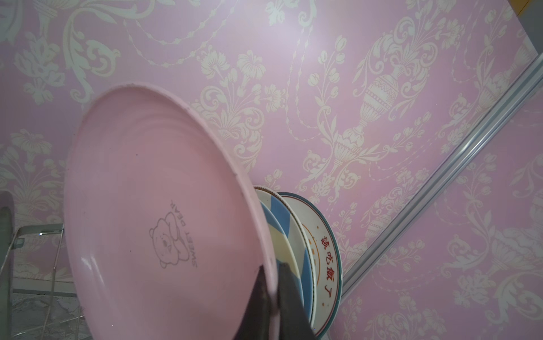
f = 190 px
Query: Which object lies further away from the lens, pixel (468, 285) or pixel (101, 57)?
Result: Pixel (468, 285)
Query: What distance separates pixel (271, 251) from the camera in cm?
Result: Approx. 7.7 centimeters
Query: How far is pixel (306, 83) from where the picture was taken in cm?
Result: Approx. 37.8 centimeters
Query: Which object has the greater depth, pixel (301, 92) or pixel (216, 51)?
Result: Pixel (301, 92)
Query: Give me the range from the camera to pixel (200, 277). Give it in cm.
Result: Approx. 12.6 centimeters
